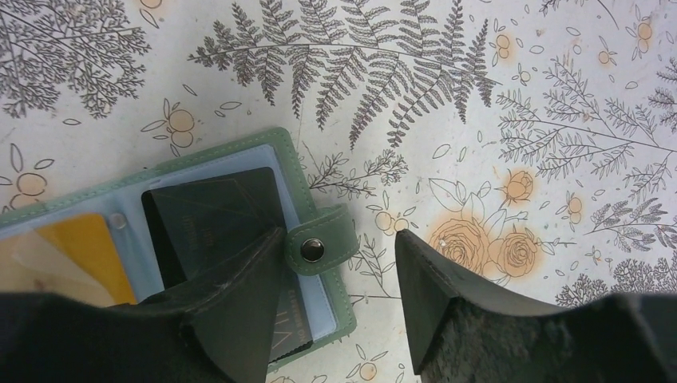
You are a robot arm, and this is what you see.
Q1. gap between jaw tips and the card holder at (264,151)?
A1. approx. 52 mm

